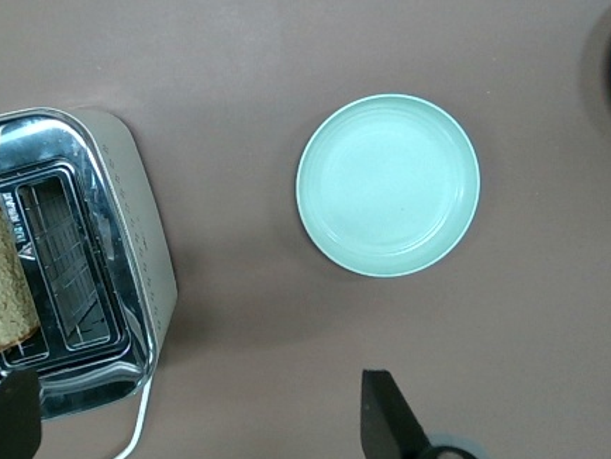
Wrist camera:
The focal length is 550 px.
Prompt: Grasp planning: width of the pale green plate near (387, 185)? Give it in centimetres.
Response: Just about 19.9cm.

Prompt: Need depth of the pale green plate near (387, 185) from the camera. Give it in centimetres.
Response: Maybe 60.2cm.

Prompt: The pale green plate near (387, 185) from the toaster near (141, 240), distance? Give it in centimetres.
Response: Roughly 28.3cm.

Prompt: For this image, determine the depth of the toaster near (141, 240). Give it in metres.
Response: Estimated at 0.477m.

